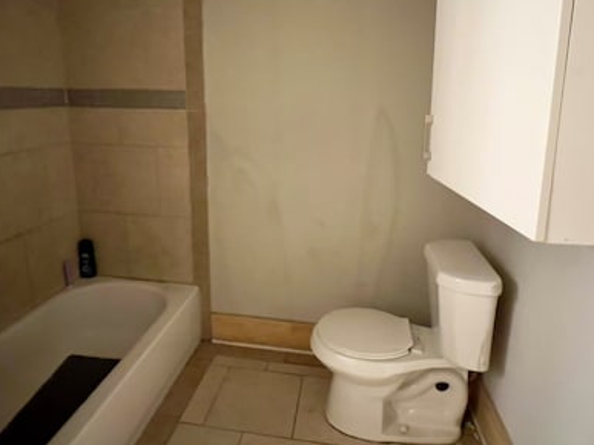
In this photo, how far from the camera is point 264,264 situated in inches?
79.5

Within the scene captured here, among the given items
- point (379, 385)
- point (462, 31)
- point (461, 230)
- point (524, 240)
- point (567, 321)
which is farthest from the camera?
point (461, 230)

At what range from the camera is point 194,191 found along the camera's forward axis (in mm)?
1952

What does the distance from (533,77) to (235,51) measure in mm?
1468

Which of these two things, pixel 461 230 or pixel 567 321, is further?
pixel 461 230

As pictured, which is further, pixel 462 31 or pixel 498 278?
pixel 498 278

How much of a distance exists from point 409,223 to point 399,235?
7 cm

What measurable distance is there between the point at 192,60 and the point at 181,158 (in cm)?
49

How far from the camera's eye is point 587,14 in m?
0.47

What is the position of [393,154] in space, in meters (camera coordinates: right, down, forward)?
(0.45, -0.33, 1.77)

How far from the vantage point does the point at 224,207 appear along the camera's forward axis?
6.43 ft

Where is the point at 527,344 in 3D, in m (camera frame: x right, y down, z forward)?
(0.73, 0.37, 1.30)

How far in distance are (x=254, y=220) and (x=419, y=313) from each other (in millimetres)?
949

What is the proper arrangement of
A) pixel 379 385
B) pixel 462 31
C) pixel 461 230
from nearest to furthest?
1. pixel 462 31
2. pixel 379 385
3. pixel 461 230

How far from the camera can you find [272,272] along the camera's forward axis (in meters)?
2.03

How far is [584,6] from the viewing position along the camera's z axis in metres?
0.47

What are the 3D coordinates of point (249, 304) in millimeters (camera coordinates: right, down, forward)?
(-260, 420, 2094)

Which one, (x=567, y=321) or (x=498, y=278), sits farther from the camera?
(x=498, y=278)

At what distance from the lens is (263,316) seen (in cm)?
209

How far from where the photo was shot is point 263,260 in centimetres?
201

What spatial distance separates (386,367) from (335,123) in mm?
1047

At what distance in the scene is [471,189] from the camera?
79 centimetres

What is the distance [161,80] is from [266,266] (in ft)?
3.55
